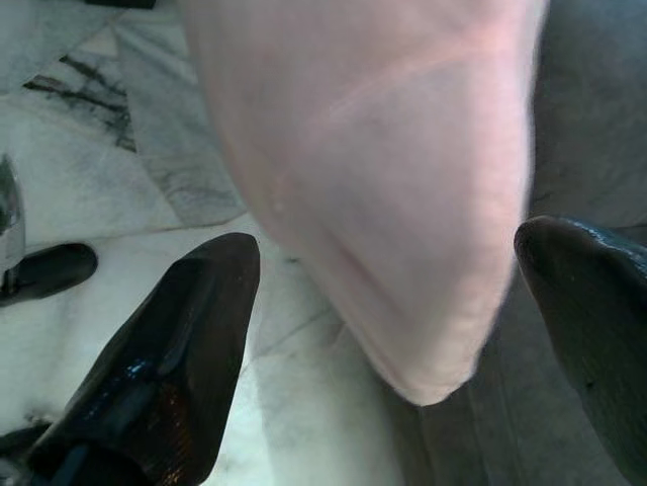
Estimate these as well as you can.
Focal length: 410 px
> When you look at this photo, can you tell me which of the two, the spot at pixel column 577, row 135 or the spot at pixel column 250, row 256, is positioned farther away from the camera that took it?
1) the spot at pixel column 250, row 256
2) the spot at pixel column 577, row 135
2
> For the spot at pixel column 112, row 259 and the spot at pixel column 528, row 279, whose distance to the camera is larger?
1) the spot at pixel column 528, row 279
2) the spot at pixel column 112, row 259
2
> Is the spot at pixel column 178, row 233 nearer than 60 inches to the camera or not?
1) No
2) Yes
2
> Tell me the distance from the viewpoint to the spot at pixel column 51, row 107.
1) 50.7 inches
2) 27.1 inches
2
